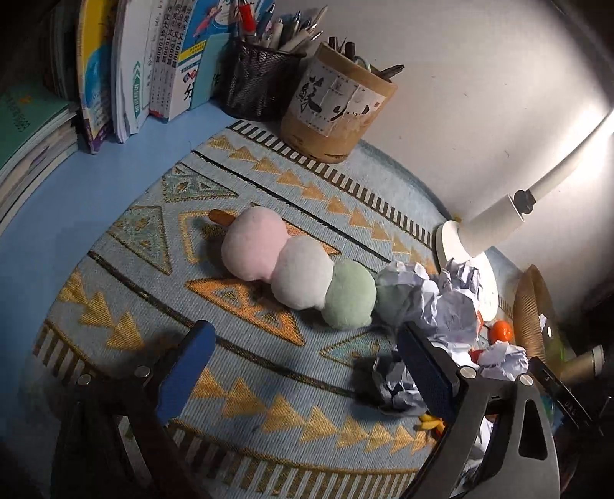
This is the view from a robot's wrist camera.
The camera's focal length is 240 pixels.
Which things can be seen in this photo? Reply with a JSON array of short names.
["books", "black mesh pen holder", "tan cylindrical pen holder", "pens", "patterned cloth", "plush toy", "crumpled paper", "white lamp", "woven basket", "gripper fingers"]
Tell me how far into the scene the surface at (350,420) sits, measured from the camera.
Approximately 5.3 inches
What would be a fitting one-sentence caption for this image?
A robot gripper reaches toward a soft three-part plush toy and crumpled paper on a patterned cloth.
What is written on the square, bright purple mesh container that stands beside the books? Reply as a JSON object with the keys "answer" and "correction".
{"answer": null, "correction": "The mesh container beside the books is black, not bright purple, and no writing can be made out on it."}
